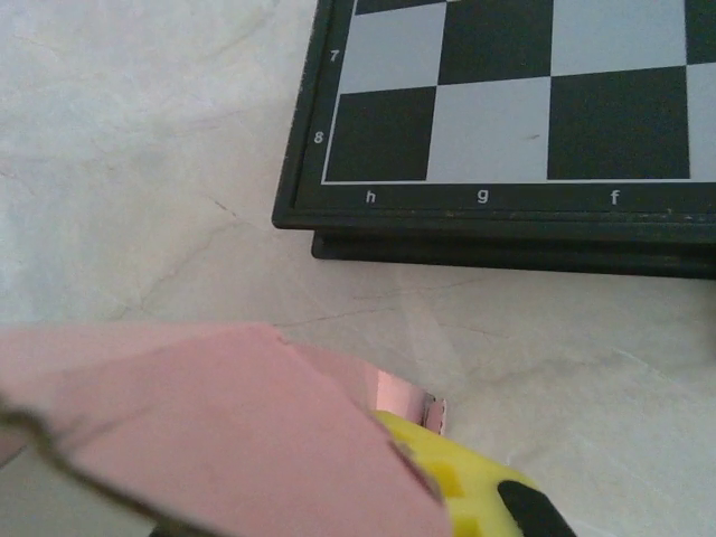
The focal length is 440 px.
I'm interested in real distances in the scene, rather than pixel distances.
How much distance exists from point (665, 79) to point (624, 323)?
8.3 cm

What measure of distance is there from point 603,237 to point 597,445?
0.244 ft

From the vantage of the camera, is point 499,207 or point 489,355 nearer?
point 499,207

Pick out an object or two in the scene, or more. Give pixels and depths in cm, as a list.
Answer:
- chequered board (515, 101): 15.4 cm

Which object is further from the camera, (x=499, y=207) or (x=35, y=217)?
(x=35, y=217)

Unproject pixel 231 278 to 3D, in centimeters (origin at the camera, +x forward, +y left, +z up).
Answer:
(22.0, 6.1, -0.4)

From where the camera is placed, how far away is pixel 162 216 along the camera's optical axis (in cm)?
24.6

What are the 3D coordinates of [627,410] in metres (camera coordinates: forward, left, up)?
(0.152, -0.096, -0.049)

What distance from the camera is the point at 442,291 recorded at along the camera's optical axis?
185 millimetres

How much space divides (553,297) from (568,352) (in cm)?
2.2

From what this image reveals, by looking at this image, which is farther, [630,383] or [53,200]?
[53,200]

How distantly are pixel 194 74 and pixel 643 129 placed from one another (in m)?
0.245

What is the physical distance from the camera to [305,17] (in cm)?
25.5

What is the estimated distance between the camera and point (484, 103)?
157 mm

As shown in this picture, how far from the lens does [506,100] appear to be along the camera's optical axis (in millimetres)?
155

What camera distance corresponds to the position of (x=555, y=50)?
15.4cm

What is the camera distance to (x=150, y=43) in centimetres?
29.4

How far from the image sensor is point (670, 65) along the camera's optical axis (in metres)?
0.140
